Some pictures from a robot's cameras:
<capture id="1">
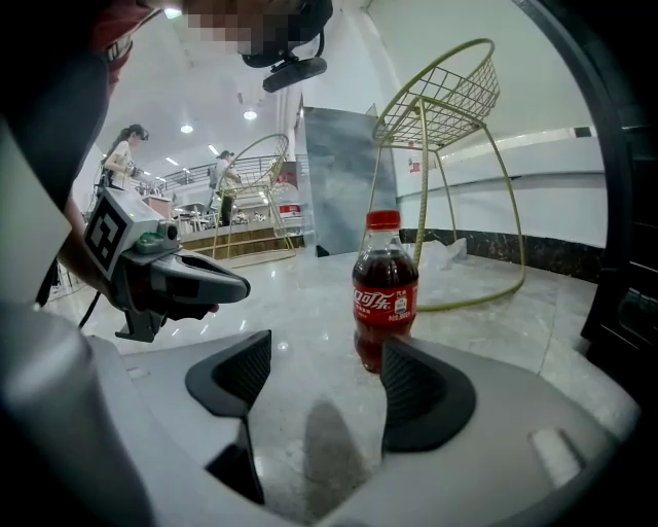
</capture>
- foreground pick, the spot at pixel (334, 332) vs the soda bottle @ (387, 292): the soda bottle @ (387, 292)
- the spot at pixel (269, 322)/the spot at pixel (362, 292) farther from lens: the spot at pixel (269, 322)
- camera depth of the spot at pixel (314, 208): 71.4cm
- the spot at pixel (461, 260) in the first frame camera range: 43.4cm
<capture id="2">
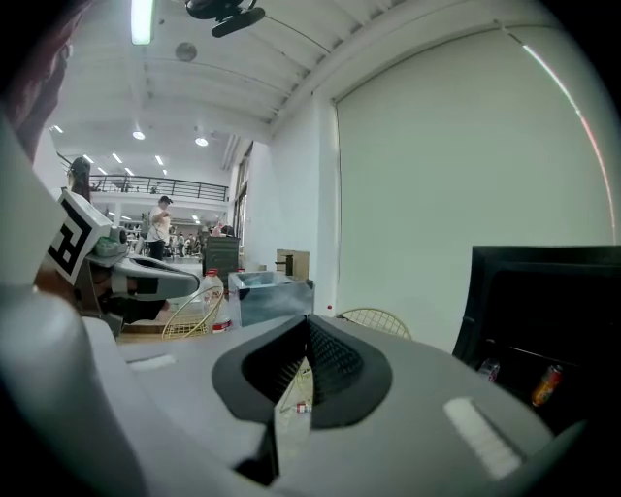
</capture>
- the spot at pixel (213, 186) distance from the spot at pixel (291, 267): 549.9cm
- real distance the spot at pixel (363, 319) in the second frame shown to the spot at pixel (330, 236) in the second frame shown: 67.3cm
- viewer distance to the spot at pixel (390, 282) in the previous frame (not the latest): 11.2cm
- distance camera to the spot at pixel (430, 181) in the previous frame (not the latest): 61.0cm
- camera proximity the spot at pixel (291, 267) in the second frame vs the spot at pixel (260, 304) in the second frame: the spot at pixel (260, 304) in the second frame
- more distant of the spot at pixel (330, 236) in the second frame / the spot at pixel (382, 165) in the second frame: the spot at pixel (330, 236) in the second frame
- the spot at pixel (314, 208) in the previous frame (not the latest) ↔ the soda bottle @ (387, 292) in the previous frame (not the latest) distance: 66.6cm
